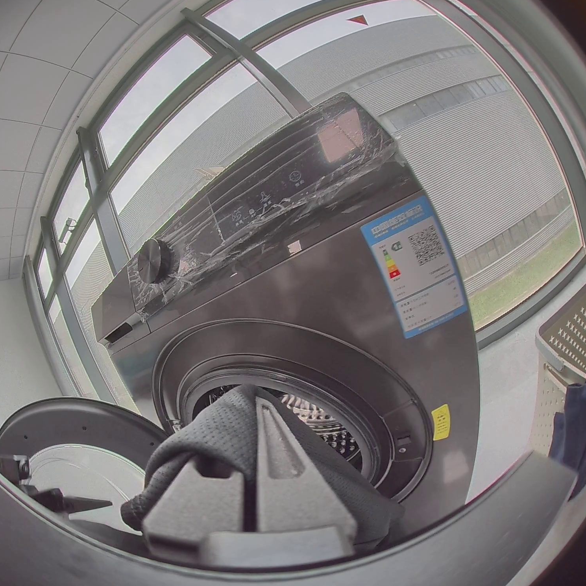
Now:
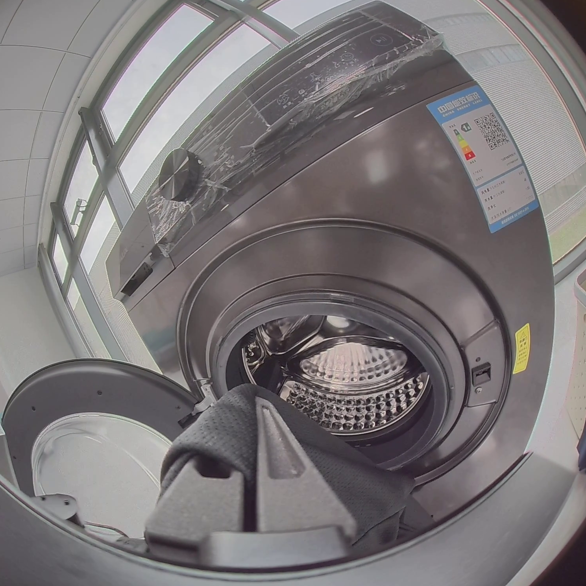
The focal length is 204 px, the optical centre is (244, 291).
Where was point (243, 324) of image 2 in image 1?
[205, 384]
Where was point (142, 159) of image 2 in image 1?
[133, 188]
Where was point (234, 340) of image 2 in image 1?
[199, 394]
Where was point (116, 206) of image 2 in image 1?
[104, 230]
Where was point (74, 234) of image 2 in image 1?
[61, 252]
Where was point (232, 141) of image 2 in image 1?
[196, 245]
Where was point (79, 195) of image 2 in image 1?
[69, 214]
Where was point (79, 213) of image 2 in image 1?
[68, 232]
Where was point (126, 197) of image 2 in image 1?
[114, 222]
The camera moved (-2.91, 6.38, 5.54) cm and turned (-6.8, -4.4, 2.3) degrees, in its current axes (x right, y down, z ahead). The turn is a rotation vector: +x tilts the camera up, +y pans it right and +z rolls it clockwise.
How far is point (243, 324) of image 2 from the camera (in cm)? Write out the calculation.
Match in image 1: (205, 384)
Lens distortion: too large to triangulate
Depth ≈ 24.1 cm
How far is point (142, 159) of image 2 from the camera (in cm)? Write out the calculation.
Match in image 1: (133, 188)
Lens distortion: too large to triangulate
Depth ≈ 124.7 cm
